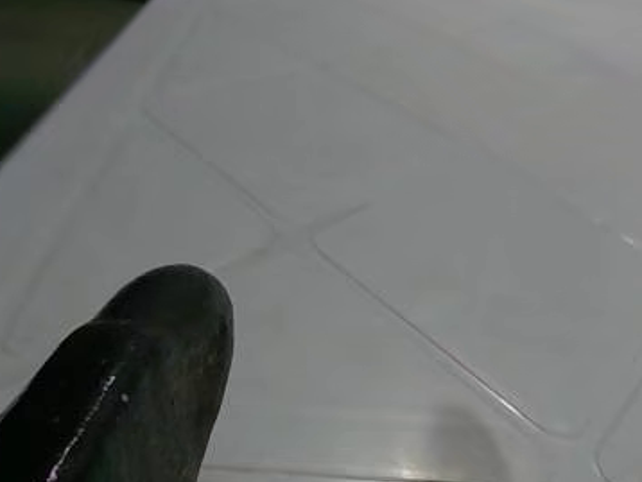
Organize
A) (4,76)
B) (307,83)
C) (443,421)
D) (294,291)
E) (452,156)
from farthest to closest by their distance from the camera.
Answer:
(4,76)
(307,83)
(452,156)
(294,291)
(443,421)

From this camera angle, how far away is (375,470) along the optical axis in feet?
0.53

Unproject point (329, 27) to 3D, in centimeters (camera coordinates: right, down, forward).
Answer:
(0.5, -12.9, 43.9)

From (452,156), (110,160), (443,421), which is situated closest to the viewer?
(443,421)

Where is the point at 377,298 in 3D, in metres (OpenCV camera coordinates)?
(0.017, 0.017, 0.214)

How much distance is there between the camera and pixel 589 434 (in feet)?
0.58

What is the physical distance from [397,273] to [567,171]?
12.4cm

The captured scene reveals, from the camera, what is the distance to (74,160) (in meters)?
0.26

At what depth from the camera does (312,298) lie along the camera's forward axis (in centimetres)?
21.1

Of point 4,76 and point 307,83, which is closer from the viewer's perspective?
point 307,83

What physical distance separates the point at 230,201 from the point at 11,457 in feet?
0.62

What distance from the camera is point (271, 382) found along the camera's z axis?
0.18 metres

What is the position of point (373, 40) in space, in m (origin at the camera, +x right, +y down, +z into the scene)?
(0.031, -0.120, 0.431)

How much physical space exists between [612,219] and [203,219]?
0.16m

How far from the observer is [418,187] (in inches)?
10.92

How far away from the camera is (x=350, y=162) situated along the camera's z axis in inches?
11.32

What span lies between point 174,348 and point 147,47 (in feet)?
1.03

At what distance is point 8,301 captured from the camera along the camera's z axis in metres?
0.19

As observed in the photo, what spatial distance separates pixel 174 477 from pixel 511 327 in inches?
5.76

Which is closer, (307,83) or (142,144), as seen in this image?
(142,144)

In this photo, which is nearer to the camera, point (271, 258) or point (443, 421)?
point (443, 421)

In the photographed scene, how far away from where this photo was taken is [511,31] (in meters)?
0.49

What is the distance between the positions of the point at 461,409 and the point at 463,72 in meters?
0.27
